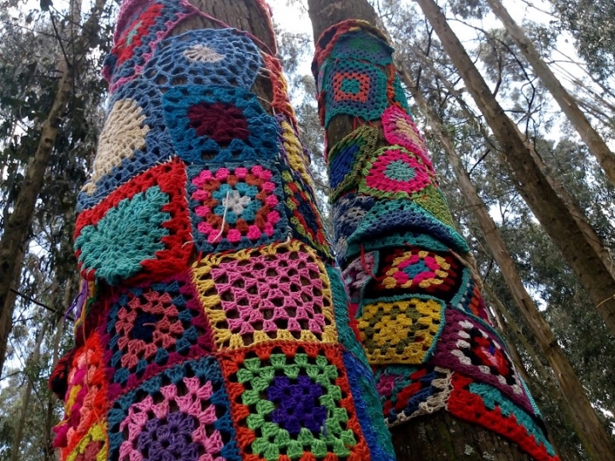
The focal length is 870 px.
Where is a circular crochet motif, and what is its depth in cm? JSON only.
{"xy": [205, 60], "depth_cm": 146.5}
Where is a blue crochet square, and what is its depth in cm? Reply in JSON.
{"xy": [219, 125], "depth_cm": 139.3}
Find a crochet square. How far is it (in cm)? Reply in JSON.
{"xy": [266, 296], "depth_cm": 124.6}
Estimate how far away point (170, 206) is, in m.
1.311
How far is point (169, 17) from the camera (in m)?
1.555
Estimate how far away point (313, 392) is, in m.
1.175
